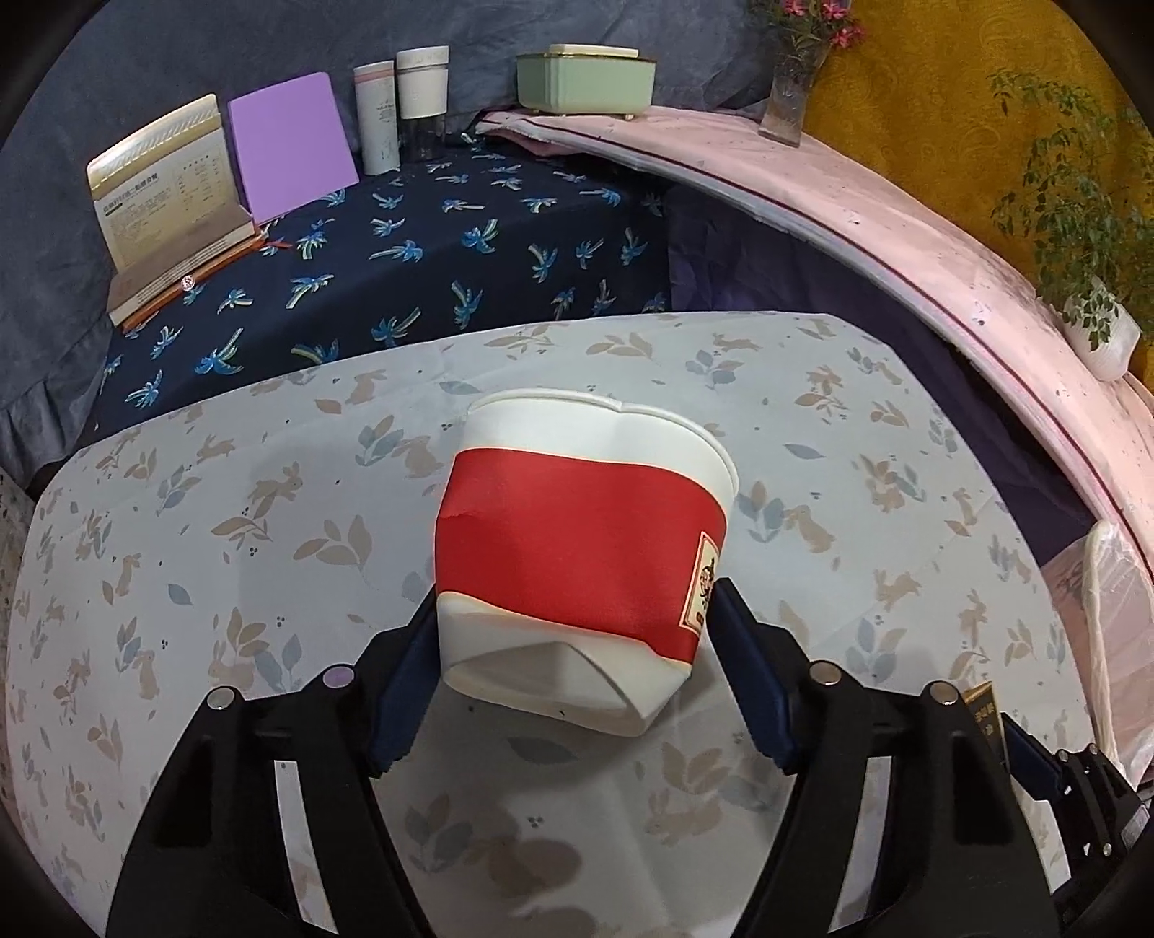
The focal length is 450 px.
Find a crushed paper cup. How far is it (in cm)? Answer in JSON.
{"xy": [578, 549], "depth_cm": 10.4}
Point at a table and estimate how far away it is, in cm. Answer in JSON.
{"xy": [217, 542], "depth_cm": 14.3}
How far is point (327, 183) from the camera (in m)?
0.444
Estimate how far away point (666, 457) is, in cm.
12.1
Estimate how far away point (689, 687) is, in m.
0.126
